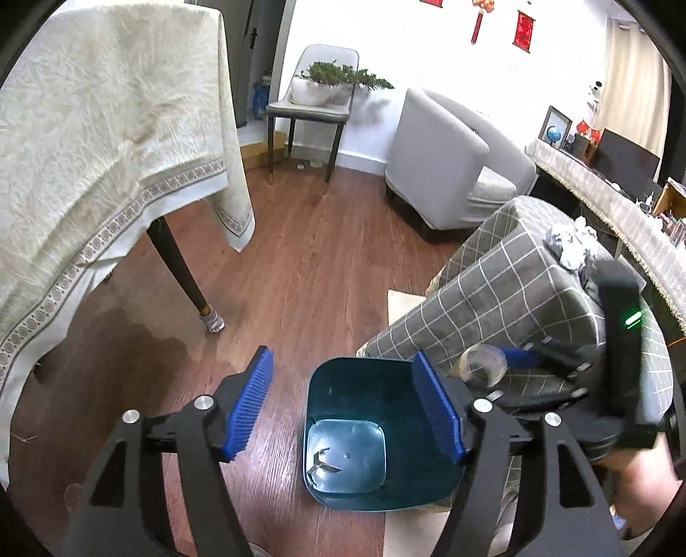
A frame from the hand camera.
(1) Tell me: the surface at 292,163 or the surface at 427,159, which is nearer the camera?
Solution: The surface at 427,159
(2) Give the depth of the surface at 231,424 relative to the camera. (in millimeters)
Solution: 67 mm
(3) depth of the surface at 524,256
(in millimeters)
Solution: 261 mm
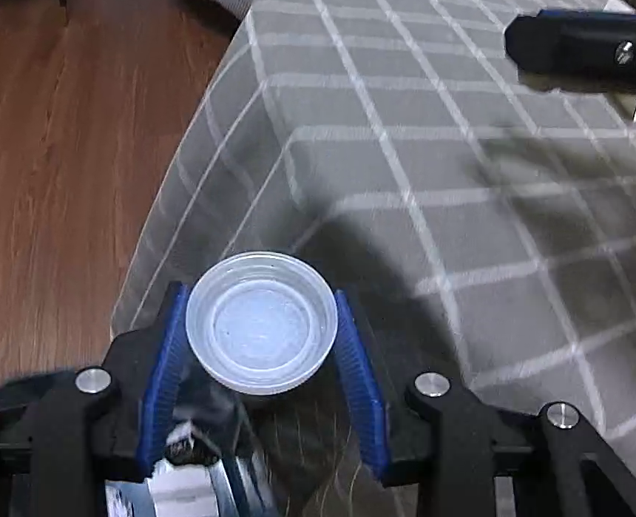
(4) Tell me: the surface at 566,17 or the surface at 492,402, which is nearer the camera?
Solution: The surface at 566,17
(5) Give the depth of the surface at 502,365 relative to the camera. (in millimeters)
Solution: 126 mm
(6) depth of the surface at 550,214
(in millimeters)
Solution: 162 mm
